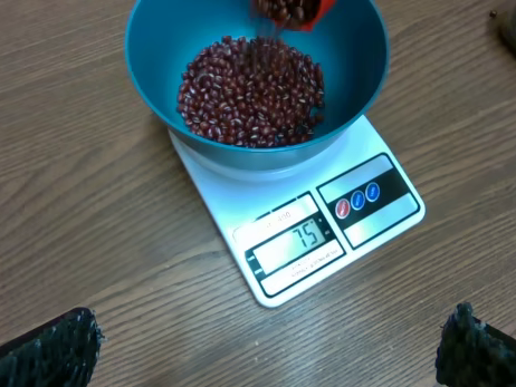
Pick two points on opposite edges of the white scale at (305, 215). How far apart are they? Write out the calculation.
True span ≈ 14.9 cm
Opposite edges: (217, 224), (379, 135)
Span in pixels = √((379 - 217)² + (224 - 135)²) = 185 px
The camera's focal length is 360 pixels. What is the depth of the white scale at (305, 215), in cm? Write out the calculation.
Depth = focal length · true span / span in pixels = 360 · 14.9 / 185 = 29.0 cm
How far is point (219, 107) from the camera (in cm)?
26.8
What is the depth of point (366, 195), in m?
0.284
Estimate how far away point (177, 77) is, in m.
0.277
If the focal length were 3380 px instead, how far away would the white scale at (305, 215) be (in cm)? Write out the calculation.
Depth = focal length · true span / span in pixels = 3380 · 14.9 / 185 = 272.2 cm
